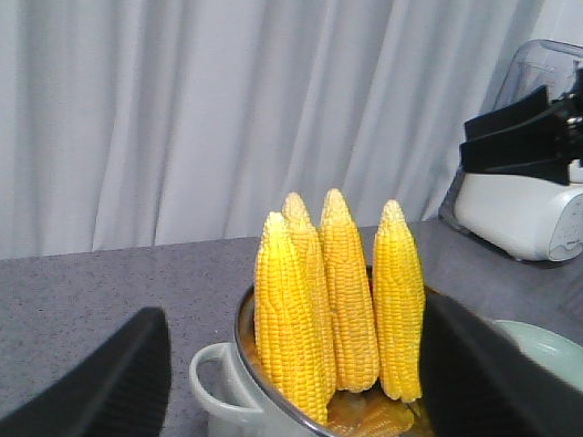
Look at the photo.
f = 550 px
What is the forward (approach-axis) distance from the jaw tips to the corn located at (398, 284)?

326 millimetres

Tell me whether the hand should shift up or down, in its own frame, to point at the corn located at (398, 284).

down

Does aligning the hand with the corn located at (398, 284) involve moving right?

yes

